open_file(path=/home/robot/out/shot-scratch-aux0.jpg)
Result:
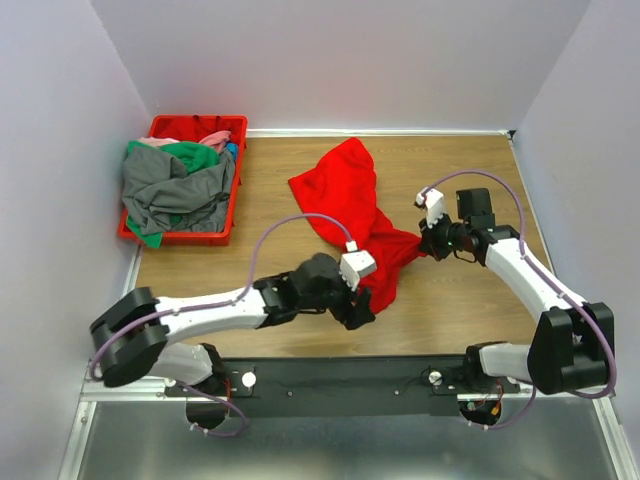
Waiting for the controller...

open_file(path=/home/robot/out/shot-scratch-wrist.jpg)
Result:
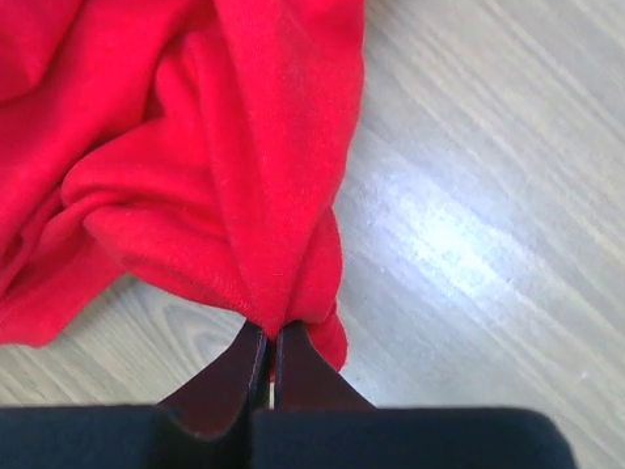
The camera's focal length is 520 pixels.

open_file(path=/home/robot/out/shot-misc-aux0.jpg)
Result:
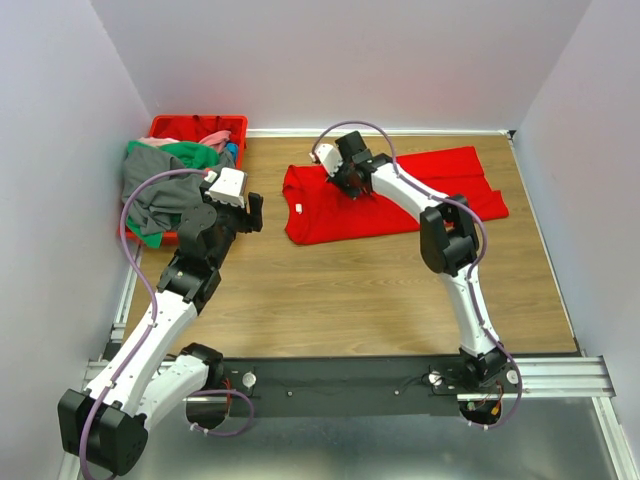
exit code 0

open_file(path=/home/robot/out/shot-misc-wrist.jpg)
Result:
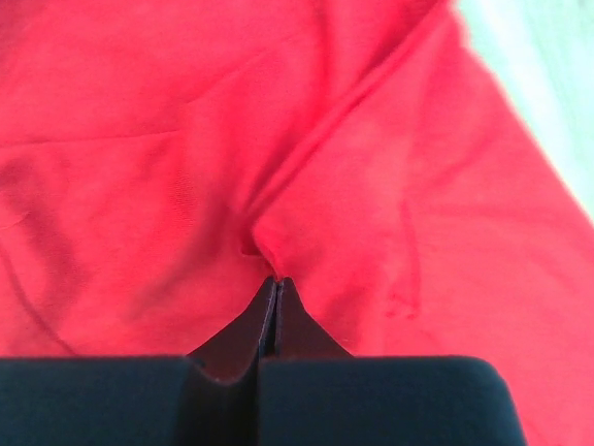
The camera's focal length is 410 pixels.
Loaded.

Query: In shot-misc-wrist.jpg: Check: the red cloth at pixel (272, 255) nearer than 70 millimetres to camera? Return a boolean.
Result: False
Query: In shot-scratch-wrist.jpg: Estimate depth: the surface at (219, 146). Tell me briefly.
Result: Around 150 millimetres.
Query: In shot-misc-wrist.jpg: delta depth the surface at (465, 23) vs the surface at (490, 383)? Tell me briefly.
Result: 134 millimetres more distance.
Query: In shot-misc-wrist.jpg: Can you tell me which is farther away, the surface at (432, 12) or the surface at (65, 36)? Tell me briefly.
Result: That would be the surface at (432, 12).
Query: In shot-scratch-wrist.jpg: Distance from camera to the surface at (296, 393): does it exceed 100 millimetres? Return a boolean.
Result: False
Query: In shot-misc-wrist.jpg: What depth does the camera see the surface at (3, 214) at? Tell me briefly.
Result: 139 millimetres, roughly.
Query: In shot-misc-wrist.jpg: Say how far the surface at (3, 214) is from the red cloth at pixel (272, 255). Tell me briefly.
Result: The distance is about 97 millimetres.
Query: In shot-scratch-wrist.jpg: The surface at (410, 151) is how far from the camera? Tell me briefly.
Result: About 229 millimetres.
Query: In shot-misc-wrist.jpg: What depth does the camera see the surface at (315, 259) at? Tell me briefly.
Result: Its depth is about 164 millimetres.
